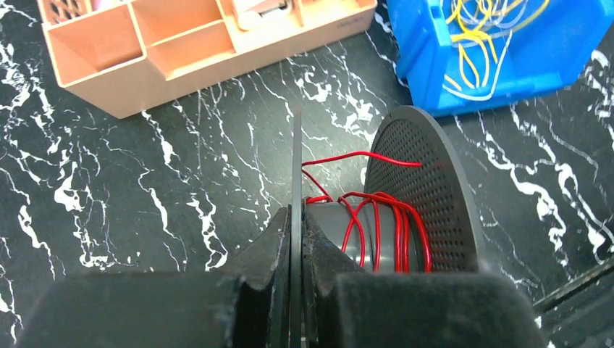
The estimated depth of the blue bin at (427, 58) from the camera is 29.1 cm.
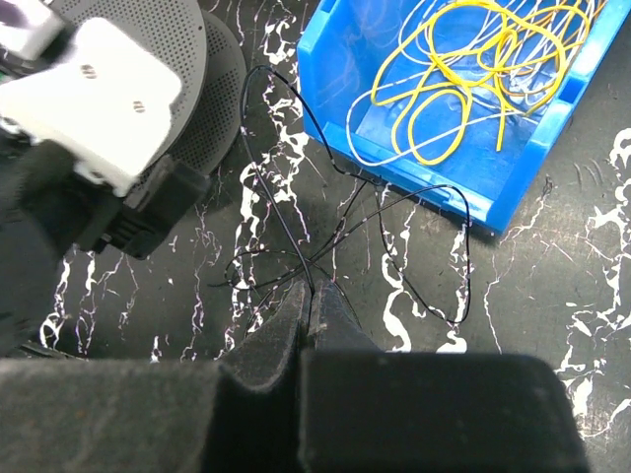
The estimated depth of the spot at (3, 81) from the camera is 18.6 cm.
